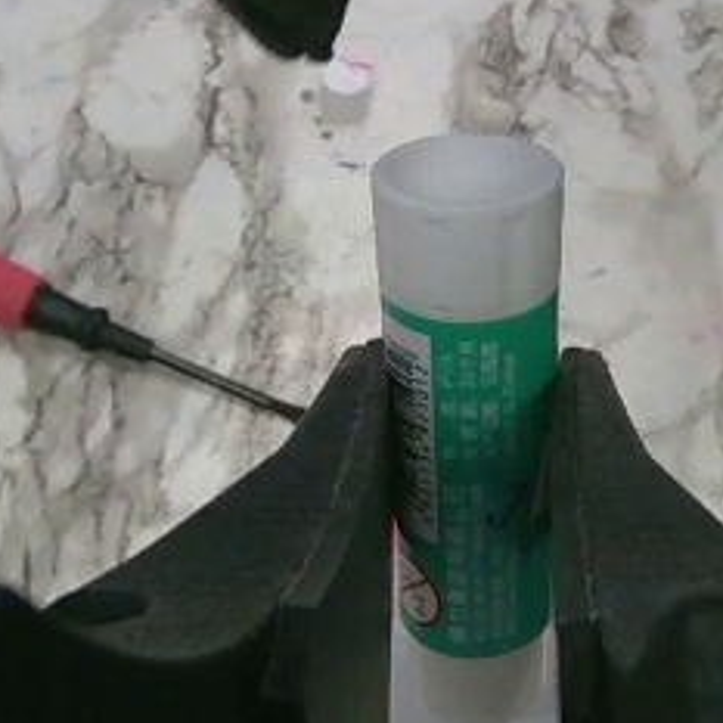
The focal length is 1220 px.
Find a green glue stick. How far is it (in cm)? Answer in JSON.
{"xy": [467, 243], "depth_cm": 12.1}
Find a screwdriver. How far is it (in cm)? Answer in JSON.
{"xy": [79, 311], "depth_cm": 40.9}
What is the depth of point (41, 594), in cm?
37.4
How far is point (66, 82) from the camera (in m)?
0.471
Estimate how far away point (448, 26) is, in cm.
51.9
